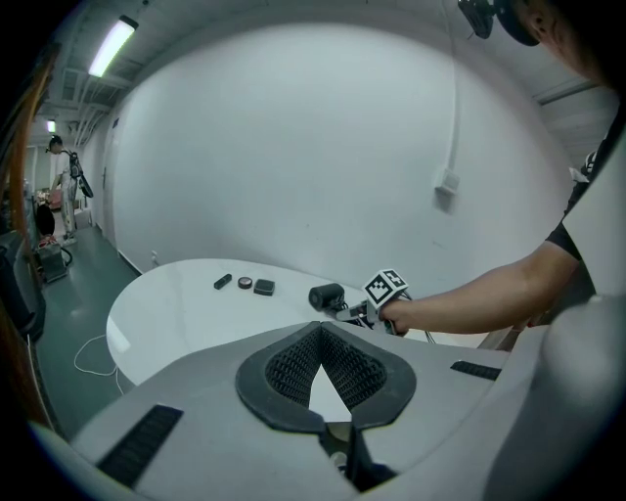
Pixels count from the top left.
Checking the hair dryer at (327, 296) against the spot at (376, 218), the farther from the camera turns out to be the spot at (376, 218).
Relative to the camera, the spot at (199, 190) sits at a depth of 656 millimeters.
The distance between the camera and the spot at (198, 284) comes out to 422 millimeters.
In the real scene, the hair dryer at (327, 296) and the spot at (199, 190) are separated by 849 millimeters, point to point.
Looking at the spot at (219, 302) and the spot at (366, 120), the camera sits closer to the spot at (219, 302).
